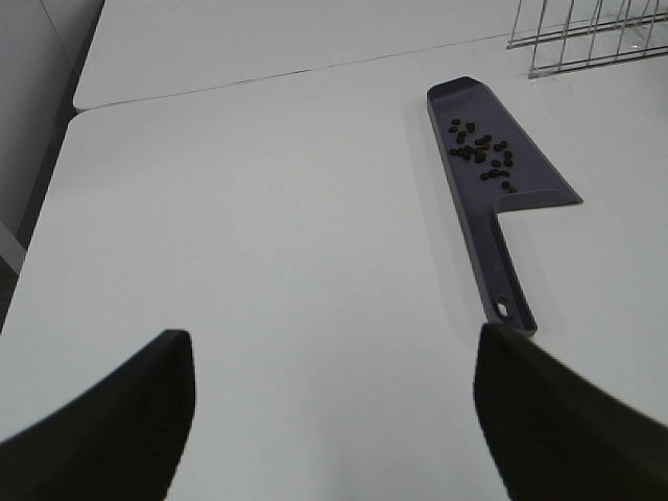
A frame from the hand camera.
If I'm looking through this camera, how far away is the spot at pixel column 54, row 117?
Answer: about 717 millimeters
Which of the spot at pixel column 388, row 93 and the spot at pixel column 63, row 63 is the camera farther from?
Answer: the spot at pixel column 63, row 63
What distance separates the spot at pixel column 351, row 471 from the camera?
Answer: about 347 millimeters
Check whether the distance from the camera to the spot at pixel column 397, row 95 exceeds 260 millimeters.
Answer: yes
